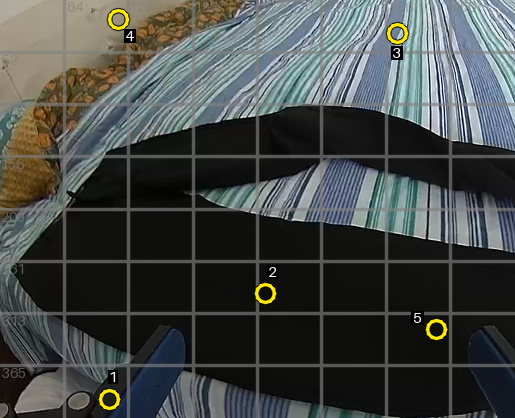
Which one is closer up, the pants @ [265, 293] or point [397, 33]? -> pants @ [265, 293]
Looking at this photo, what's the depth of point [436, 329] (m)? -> 0.203
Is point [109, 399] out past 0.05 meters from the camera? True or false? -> True.
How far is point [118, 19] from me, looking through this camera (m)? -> 1.203
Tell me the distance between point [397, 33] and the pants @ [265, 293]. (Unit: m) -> 0.825
